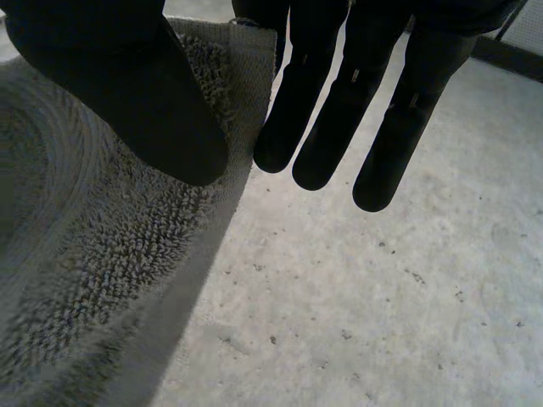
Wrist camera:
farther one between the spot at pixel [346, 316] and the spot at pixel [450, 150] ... the spot at pixel [450, 150]
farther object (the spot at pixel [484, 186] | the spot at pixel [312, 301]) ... the spot at pixel [484, 186]
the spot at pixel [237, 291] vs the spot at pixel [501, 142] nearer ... the spot at pixel [237, 291]
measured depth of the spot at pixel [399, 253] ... 59.8 centimetres
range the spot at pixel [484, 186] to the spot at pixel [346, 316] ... 49.4 centimetres
